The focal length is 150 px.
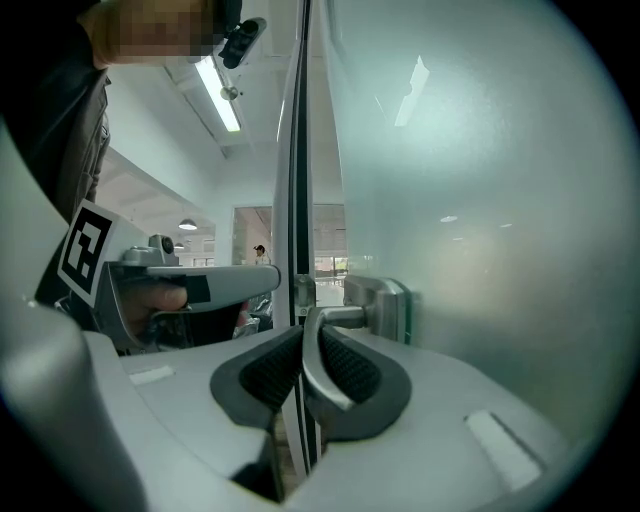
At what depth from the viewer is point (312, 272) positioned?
0.888ft

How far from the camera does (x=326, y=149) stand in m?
3.09

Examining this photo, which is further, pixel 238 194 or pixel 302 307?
pixel 238 194

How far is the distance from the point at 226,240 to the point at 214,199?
100.7cm

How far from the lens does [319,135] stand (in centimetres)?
268.2

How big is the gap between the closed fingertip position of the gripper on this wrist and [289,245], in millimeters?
168

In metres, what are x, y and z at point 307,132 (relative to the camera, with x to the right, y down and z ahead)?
(-0.022, -0.288, 0.302)

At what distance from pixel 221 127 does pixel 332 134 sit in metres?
2.26

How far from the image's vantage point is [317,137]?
273.4 cm

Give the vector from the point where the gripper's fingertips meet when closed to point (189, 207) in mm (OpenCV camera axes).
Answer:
(-2425, -945, 2225)

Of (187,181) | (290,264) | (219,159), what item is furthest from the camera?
(219,159)

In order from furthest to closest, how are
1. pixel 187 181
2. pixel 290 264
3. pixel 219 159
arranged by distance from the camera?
pixel 219 159, pixel 187 181, pixel 290 264

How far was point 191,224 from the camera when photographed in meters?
3.65

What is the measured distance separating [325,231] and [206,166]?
2.91 meters

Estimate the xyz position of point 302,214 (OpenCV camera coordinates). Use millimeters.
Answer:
(-27, -74, 276)

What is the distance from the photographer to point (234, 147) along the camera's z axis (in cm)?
285.2

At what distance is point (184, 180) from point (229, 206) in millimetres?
1063

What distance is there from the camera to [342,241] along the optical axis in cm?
339.8

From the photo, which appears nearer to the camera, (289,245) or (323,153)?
(289,245)

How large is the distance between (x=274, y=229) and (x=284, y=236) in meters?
0.02

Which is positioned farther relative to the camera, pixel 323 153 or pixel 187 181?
pixel 323 153

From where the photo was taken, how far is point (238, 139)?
258.7 centimetres

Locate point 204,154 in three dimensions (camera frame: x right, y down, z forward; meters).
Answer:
(-2.226, -1.979, 2.275)

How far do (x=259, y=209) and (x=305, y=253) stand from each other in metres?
3.17

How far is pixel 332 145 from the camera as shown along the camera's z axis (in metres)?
3.05

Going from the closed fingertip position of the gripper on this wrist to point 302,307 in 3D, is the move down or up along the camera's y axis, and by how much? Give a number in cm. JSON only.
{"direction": "down", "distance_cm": 4.0}
